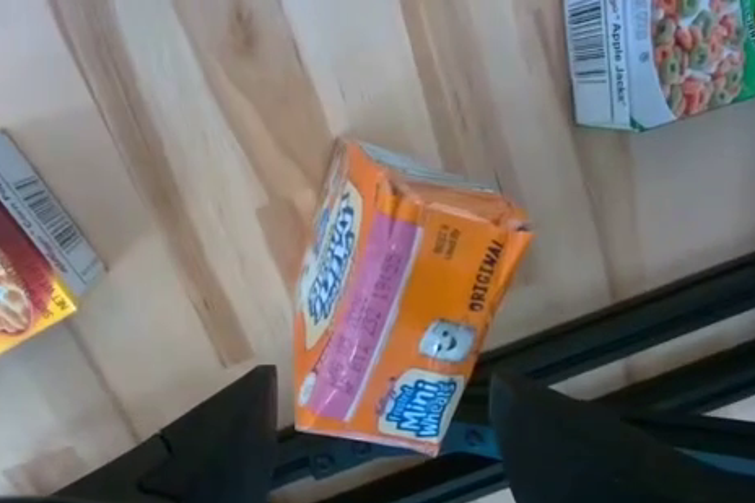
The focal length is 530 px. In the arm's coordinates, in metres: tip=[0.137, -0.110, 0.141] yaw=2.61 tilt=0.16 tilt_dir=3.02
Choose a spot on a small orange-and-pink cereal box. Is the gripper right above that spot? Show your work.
Small orange-and-pink cereal box: pixel (407, 293)
Spot straight below the gripper: (367, 353)
Offset right in the picture ≈ 0.010 m
Offset up in the picture ≈ 0.015 m
Picture right, in the arm's axes = (cos(yaw), sin(yaw)) = (cos(2.61), sin(2.61)) = (-0.862, 0.507)
Picture up, in the arm's axes = (-sin(yaw), cos(yaw)) = (-0.507, -0.862)
Move = offset right · picture right + offset up · picture up = 0.010 · (-0.862, 0.507) + 0.015 · (-0.507, -0.862) = (-0.016, -0.008) m
New position = tip + move = (0.137, -0.110) + (-0.016, -0.008) = (0.121, -0.118) m
Distance to move = √((-0.016)² + (-0.008)²) = 0.018 m
Lined up (within 0.02 m)? 0.018 < 0.02, so yes
